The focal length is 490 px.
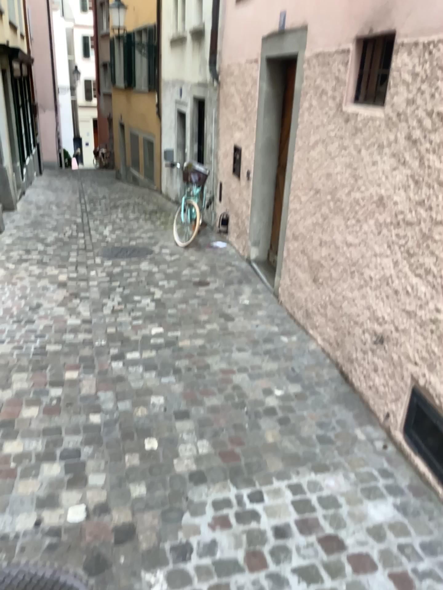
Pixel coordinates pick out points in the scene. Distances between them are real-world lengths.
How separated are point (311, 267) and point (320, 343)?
1.87ft

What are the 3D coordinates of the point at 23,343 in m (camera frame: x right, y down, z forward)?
(-1.46, 0.41, 3.59)

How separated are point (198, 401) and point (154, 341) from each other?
954 mm

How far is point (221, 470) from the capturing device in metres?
2.31

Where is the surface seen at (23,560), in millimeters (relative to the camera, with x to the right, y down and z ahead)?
(-746, 1027, 1835)

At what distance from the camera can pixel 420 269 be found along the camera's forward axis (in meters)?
2.32

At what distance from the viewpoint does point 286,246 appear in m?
4.25

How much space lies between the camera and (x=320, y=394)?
297 cm

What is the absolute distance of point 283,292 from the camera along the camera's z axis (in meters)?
4.33

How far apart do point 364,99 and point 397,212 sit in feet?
3.25

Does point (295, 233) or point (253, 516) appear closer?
point (253, 516)

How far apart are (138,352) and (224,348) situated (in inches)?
24.6

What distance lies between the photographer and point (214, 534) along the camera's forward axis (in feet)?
6.39

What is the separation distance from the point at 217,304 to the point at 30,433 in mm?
2309

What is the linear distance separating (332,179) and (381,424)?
5.19 ft

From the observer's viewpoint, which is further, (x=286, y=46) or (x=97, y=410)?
(x=286, y=46)

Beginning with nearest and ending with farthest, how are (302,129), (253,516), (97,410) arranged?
1. (253,516)
2. (97,410)
3. (302,129)

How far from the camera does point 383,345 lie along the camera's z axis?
2529mm

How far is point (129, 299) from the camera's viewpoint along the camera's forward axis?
4.57 m

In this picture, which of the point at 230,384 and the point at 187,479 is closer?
the point at 187,479

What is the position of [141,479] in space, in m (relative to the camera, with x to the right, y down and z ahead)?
(-0.37, 0.88, 2.24)

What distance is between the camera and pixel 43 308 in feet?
14.1

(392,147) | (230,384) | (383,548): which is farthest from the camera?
(230,384)
